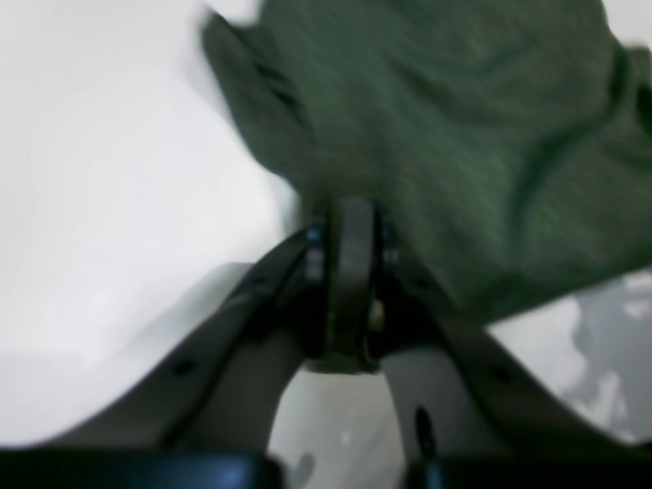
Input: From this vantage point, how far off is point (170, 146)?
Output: 185 mm
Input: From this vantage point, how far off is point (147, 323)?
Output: 182 mm
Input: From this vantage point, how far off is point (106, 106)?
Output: 179 mm
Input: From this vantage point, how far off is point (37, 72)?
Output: 172 mm
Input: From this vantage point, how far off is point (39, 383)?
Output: 173 mm
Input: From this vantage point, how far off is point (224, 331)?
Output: 70 mm
